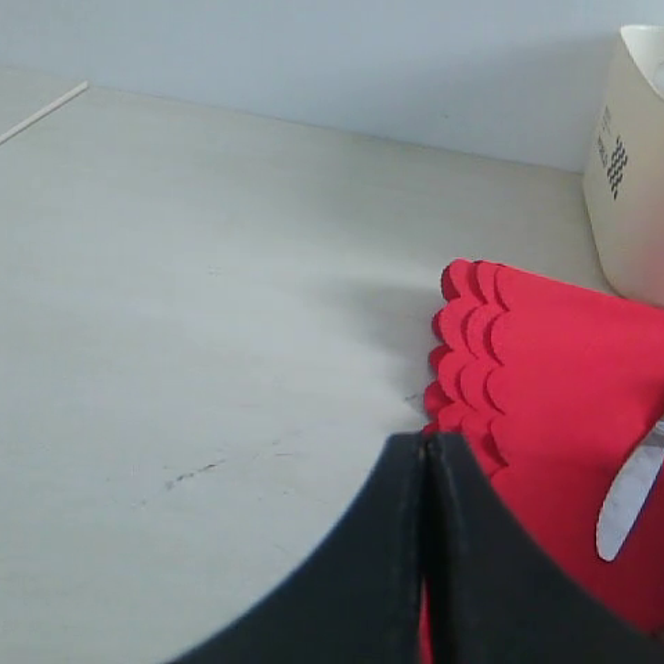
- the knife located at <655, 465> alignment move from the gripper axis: 0.12 m to the right / 0.13 m down
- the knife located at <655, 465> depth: 0.36 m
